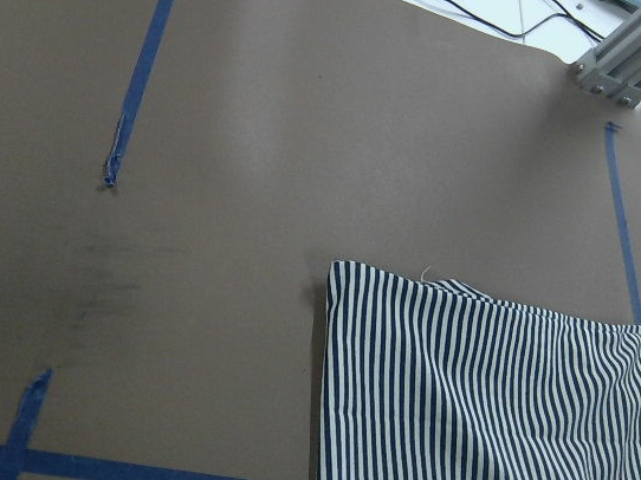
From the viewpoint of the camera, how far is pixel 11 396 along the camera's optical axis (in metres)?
0.260

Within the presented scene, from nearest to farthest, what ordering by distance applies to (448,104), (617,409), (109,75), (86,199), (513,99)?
(86,199) < (109,75) < (617,409) < (448,104) < (513,99)

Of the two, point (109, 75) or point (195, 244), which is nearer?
point (195, 244)

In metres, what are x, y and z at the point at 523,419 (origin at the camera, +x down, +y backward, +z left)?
(0.115, -0.355, -0.129)

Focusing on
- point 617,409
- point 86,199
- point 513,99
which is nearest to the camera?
point 86,199

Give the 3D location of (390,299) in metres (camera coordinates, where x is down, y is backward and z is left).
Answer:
(0.038, -0.351, -0.045)

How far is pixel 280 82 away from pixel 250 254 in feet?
0.453

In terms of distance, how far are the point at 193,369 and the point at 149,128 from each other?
15.3 cm

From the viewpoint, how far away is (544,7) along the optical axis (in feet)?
2.448

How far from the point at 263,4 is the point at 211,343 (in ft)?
0.871

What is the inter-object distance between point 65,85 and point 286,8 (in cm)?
18.1

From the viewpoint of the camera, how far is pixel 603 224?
45.6 cm

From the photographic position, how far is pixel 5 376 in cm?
26.2

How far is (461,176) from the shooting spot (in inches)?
16.59

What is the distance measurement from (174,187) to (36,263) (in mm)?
88

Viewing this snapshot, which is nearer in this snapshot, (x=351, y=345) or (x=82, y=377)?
(x=82, y=377)

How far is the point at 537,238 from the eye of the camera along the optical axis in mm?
424

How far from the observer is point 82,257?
297 millimetres

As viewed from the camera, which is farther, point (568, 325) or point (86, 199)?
point (568, 325)

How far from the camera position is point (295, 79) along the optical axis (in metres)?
0.401

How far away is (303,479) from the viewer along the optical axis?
292 millimetres

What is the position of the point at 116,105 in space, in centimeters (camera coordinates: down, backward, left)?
(-8.4, -34.1, 12.8)
